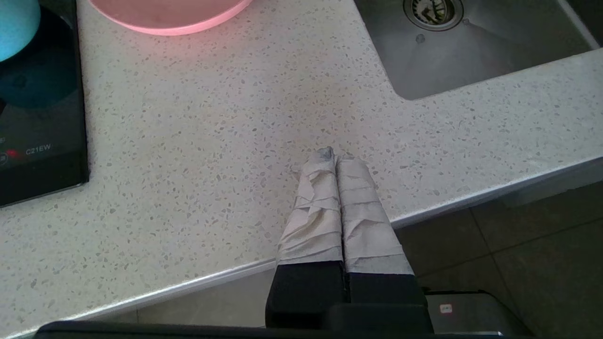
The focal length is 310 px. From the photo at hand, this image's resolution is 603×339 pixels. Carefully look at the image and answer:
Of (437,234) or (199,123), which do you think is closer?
(199,123)

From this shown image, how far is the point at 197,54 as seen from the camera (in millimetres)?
307

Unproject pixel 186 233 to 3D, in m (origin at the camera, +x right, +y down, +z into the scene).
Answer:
(-0.092, 0.047, 0.241)

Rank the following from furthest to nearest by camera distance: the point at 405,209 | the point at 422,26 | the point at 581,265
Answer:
the point at 581,265
the point at 422,26
the point at 405,209

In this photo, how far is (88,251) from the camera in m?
0.238

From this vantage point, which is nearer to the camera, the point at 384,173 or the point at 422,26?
the point at 384,173

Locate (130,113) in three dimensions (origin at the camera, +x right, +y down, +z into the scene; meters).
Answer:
(-0.160, -0.056, 0.283)

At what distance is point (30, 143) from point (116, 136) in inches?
2.96

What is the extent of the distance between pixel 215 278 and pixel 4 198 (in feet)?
0.621

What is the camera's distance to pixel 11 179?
0.838 ft

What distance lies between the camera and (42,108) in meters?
0.285

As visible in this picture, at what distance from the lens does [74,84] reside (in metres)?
0.295

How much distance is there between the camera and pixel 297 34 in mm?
320

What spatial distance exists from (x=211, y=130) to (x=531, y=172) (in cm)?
27.4

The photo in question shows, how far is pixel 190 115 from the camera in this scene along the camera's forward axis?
280 millimetres

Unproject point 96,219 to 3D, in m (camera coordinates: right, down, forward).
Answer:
(-0.169, 0.037, 0.247)

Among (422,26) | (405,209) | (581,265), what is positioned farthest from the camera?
(581,265)

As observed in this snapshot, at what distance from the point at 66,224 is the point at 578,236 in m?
1.365

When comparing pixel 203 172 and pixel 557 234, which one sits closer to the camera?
pixel 203 172

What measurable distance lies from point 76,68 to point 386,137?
31.0 centimetres

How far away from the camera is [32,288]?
229 millimetres

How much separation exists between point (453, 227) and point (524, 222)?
0.801 feet

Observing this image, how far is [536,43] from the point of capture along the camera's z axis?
0.577 metres
